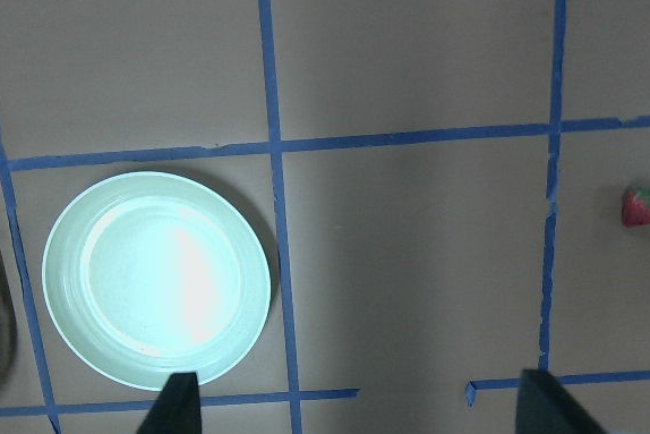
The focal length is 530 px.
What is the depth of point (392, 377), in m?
0.506
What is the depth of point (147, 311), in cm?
48.2
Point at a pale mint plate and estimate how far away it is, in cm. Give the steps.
Location: (155, 273)
Edge pixels: (44, 295), (266, 263)
Size in the image = √((266 − 44)² + (295 − 263)²) = 224 px
Physical size ≈ 19.5 cm
Depth = focal length × physical size / size in the image = 530 × 19.5 / 224 = 46.1 cm
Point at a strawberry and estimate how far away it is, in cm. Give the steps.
Location: (643, 207)
Edge pixels: (644, 188), (644, 224)
Size in the image = 224 − 188 = 36 px
Physical size ≈ 3.0 cm
Depth = focal length × physical size / size in the image = 530 × 3.0 / 36 = 44.2 cm
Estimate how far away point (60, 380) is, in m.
0.506
